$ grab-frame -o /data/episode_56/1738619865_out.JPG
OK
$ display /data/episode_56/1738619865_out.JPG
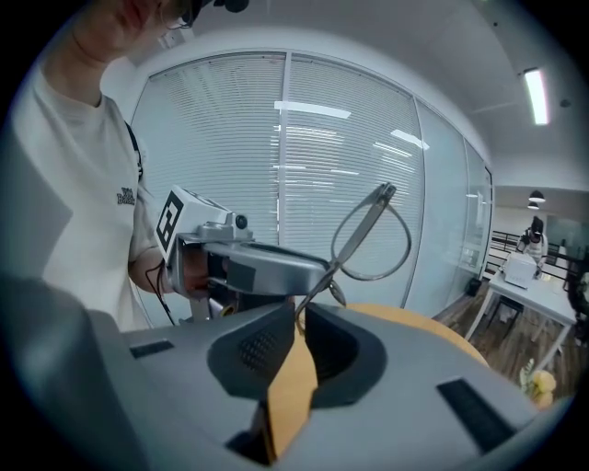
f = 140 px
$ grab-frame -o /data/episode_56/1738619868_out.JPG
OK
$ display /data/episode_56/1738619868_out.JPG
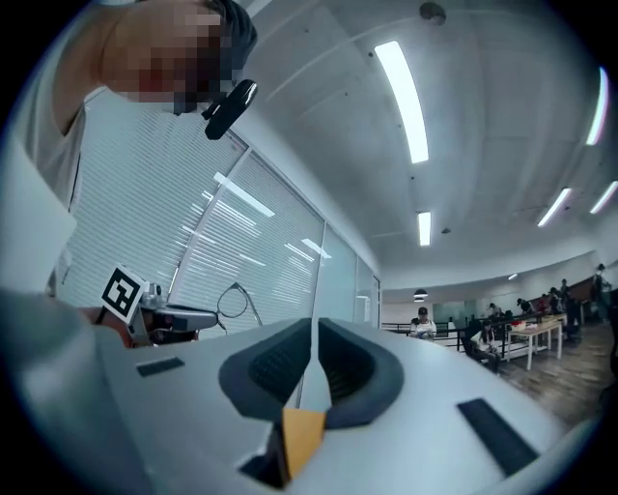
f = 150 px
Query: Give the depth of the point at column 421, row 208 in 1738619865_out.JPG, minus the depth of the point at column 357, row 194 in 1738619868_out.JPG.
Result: -2.029 m.
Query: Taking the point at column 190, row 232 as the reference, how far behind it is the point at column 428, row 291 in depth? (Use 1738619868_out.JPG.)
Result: Around 3.646 m.
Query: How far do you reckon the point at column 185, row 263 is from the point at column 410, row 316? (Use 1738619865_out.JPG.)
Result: Around 0.956 m.
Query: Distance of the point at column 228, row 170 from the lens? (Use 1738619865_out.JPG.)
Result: Around 0.633 m.
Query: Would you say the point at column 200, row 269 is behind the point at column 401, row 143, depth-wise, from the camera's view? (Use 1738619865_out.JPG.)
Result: No.
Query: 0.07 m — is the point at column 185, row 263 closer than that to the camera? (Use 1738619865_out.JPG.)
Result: No.
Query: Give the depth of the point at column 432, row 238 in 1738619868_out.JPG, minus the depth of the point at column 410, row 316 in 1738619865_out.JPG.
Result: 2.908 m.
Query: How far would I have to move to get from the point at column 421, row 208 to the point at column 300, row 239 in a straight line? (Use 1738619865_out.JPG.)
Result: Around 0.986 m.
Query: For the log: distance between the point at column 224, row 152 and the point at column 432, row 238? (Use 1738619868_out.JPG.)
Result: Around 4.806 m.
